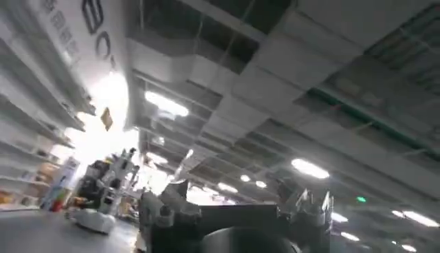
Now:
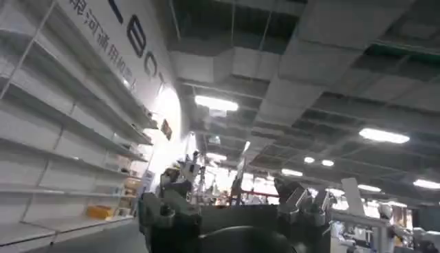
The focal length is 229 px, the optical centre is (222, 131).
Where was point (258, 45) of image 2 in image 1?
[218, 59]
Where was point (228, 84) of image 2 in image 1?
[182, 89]
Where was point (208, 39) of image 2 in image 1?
[172, 39]
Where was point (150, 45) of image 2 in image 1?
[107, 25]
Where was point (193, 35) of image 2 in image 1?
[157, 30]
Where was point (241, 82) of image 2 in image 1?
[196, 90]
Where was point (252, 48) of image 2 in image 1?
[213, 60]
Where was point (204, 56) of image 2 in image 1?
[164, 54]
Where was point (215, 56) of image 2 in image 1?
[175, 57]
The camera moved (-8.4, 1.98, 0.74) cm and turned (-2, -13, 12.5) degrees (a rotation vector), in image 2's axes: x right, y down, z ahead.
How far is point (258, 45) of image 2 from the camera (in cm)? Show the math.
Same point in image 1: (218, 59)
Lens distortion: small
Corrected for the turn = (218, 59) rotated by (2, 13, -12.5) degrees = (253, 46)
Shift in x = 253 - 258 = -5 px, too small to triangulate
Estimated depth: about 477.2 cm
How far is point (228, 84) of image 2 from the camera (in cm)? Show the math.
Same point in image 1: (182, 89)
Lens distortion: small
Corrected for the turn = (182, 89) rotated by (2, 13, -12.5) degrees = (225, 85)
Shift in x = 225 - 228 = -3 px, too small to triangulate
Estimated depth: about 627.2 cm
